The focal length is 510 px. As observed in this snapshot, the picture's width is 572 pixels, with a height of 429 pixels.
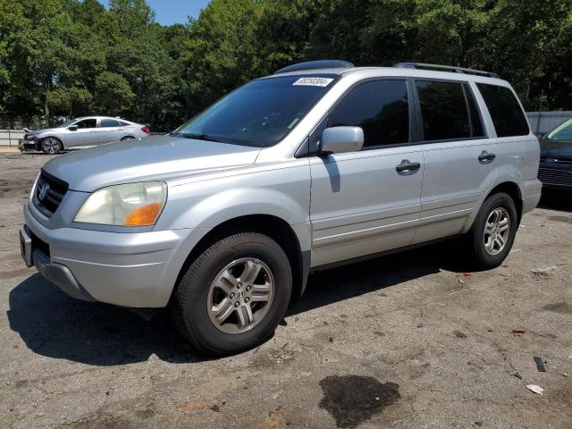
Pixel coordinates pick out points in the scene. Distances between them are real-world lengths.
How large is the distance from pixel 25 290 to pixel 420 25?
62.3ft

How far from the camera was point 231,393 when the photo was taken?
292cm

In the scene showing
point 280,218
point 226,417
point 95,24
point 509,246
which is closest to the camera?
point 226,417

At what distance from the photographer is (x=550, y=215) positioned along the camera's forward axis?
834cm

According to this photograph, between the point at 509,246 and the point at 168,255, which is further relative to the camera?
the point at 509,246

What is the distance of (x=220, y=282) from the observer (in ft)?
10.6

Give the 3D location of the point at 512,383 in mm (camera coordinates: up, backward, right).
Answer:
(-1018, -3094, 1362)

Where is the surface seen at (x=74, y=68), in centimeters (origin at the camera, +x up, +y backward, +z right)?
(1145, -4034, -1657)

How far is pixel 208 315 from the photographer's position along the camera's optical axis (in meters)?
3.19

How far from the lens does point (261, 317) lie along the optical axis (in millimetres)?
3443

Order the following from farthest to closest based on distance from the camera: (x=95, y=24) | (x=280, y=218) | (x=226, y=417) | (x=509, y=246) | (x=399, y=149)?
(x=95, y=24)
(x=509, y=246)
(x=399, y=149)
(x=280, y=218)
(x=226, y=417)

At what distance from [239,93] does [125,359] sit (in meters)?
2.46

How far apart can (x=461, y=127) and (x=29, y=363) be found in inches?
156

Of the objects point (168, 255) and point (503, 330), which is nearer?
point (168, 255)

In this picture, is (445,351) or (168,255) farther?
(445,351)

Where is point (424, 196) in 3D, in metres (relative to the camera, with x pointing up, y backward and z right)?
(0.15, -4.29, 1.16)

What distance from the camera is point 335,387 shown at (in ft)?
9.88

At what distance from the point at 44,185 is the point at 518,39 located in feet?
72.8

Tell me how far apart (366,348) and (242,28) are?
44980 mm

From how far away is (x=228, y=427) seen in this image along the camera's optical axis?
262 centimetres

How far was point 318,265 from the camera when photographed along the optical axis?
3770 mm

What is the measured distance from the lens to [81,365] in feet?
10.5

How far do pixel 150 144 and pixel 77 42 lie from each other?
4372 centimetres
